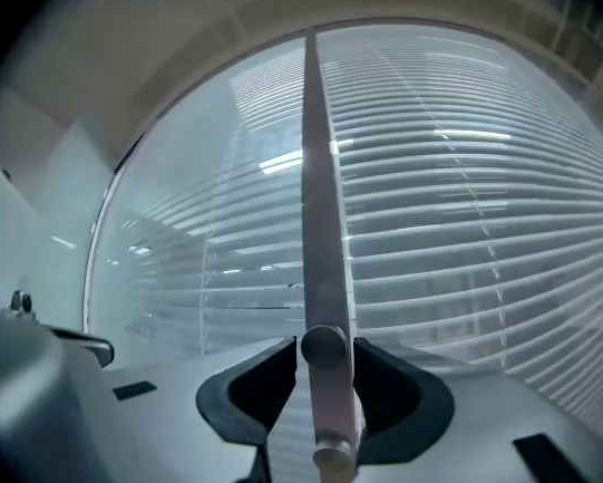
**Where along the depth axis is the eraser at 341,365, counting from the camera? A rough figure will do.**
eraser not visible

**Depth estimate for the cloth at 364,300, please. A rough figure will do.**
no cloth visible

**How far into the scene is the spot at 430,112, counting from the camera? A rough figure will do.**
approx. 15 cm

